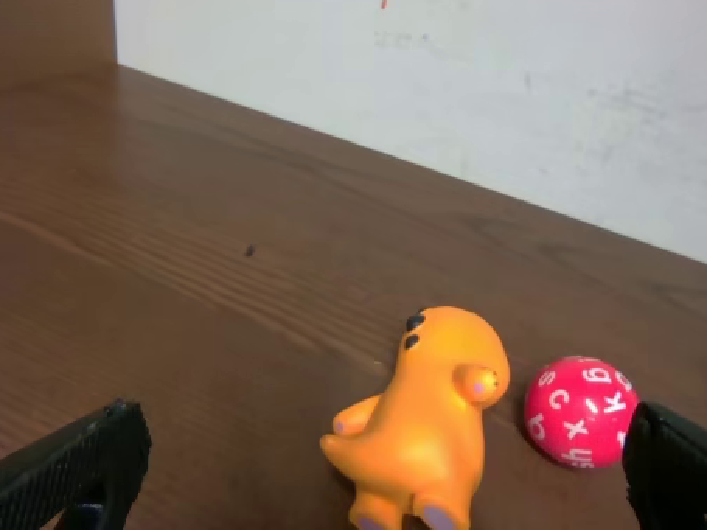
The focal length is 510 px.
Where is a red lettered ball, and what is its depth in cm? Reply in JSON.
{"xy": [580, 414], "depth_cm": 27.9}
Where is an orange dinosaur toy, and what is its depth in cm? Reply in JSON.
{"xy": [429, 423], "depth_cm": 22.9}
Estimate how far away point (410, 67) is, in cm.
57.1
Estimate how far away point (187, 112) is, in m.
0.60
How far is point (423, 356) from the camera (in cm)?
27.1
